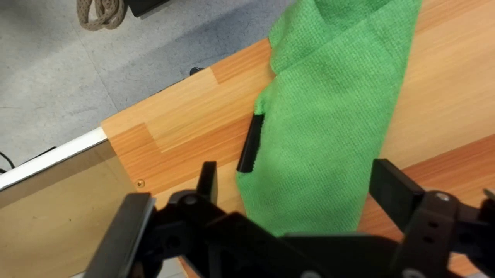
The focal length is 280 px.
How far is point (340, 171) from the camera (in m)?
0.222
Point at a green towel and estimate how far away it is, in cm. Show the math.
Position in the image: (325, 131)
Edge pixels: (258, 96), (388, 126)
Size in the image = √((388 − 258)² + (126 − 96)²) = 133 px
True size ≈ 10.0 cm
Distance = focal length × true size / size in the image = 280 × 10.0 / 133 = 21.1 cm
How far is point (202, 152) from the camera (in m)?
0.241
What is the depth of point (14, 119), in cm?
92.0
